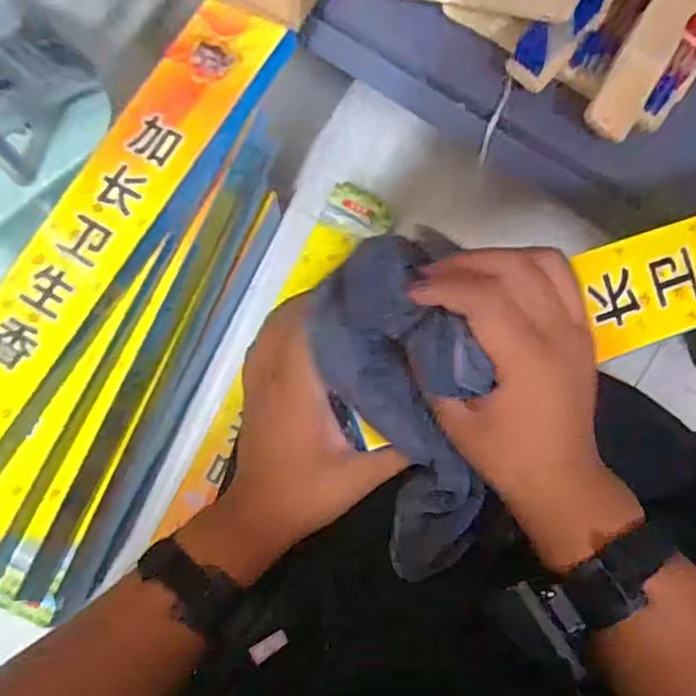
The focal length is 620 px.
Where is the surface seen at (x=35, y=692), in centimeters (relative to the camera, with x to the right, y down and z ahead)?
(-16.8, 18.6, 29.9)

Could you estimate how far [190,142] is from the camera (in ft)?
1.823

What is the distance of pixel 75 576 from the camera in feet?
1.797

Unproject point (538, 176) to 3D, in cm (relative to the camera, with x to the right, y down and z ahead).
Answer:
(17.2, -14.2, 59.9)

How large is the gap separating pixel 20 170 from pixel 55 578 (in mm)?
393

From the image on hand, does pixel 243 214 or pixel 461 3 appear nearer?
pixel 461 3

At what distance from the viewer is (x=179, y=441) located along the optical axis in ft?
2.217

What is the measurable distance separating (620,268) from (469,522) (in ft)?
0.674

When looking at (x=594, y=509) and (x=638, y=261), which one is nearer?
(x=594, y=509)

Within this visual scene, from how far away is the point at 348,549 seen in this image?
39.5cm

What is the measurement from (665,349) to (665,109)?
253 millimetres

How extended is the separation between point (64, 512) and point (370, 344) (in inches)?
13.16

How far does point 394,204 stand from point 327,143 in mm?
100

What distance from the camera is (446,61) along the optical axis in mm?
610

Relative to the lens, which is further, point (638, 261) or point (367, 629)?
point (638, 261)

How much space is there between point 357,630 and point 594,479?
183 mm

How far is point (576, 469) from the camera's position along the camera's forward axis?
325 mm

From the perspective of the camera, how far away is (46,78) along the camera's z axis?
25.26 inches

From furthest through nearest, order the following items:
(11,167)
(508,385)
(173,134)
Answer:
(11,167), (173,134), (508,385)

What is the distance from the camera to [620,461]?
585mm

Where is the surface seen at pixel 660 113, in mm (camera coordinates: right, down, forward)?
(261, -182, 565)

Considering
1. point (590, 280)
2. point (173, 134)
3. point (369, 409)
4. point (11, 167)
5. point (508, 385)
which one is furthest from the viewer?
point (11, 167)

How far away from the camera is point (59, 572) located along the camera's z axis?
0.526 metres
